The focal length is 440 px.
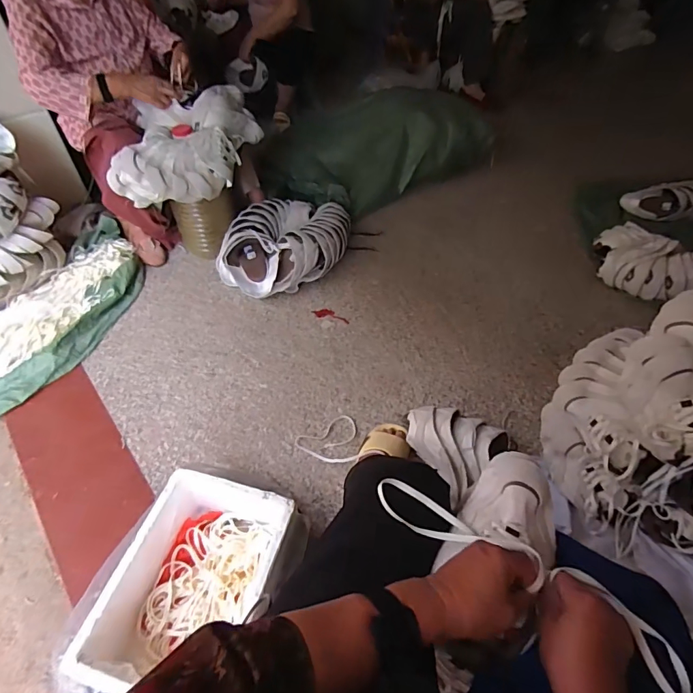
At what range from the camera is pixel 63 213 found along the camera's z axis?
4.972ft

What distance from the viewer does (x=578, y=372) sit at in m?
0.896

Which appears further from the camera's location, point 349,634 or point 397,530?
point 397,530

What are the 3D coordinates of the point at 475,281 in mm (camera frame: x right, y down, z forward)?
(421, -213, 1441)

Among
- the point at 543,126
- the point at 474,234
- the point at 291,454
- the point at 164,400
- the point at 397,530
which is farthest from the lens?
the point at 543,126

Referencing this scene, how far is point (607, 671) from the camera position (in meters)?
0.360

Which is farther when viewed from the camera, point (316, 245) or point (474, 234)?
point (474, 234)

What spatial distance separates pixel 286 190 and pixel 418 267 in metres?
0.639

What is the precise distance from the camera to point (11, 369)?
1230 mm

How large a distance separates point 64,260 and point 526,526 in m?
1.545

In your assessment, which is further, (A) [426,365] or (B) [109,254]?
(B) [109,254]

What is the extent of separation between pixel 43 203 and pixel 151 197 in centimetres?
36.4

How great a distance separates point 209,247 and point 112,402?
0.617 m

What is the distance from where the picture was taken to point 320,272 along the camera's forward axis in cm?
140.9

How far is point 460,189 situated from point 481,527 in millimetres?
1567

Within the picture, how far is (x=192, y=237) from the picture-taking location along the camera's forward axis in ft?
4.899

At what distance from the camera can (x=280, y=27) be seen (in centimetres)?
199.3

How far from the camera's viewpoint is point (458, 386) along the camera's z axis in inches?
45.72

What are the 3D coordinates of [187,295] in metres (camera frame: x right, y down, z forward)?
(-0.515, -0.166, 1.422)

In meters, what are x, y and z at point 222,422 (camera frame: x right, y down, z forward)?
(-0.313, 0.191, 1.105)

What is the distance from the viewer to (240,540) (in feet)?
2.816

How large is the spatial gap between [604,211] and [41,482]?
2.002 m

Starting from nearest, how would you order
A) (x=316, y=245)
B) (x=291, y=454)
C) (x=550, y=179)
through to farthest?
(x=291, y=454) → (x=316, y=245) → (x=550, y=179)
